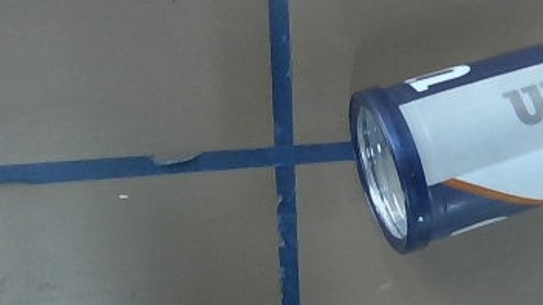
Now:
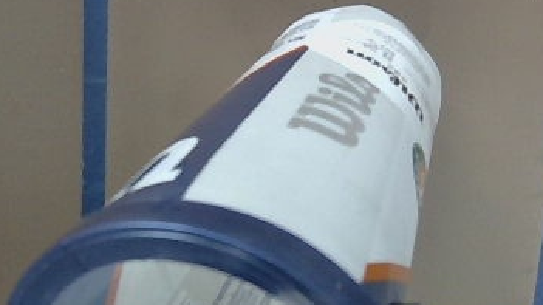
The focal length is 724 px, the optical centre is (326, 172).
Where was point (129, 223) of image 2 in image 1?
moved
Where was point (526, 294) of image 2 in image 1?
out of view
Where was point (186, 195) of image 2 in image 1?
moved
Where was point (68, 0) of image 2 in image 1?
out of view
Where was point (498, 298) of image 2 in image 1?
out of view
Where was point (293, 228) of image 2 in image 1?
moved
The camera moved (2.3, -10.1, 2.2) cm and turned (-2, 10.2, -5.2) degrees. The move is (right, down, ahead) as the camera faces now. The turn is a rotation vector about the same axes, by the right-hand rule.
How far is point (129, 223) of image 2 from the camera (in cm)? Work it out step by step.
Match in image 1: it moved, so can't triangulate
Estimated depth ≈ 13.4 cm
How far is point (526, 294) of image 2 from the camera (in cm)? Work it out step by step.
Match in image 1: out of view, so can't triangulate
Estimated depth ≈ 40.8 cm
